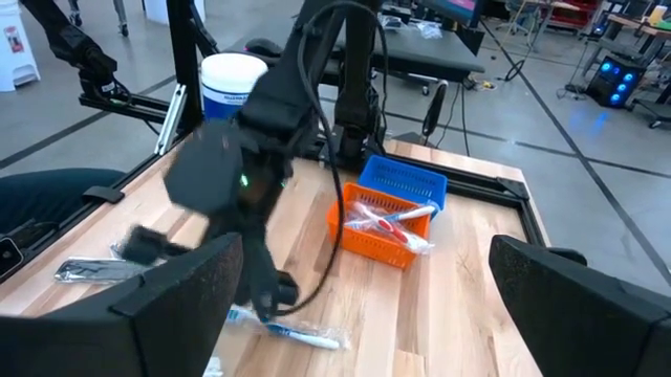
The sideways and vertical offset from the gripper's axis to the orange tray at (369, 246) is 41 millimeters right and 209 millimeters down.
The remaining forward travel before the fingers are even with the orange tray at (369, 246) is 362 millimeters.
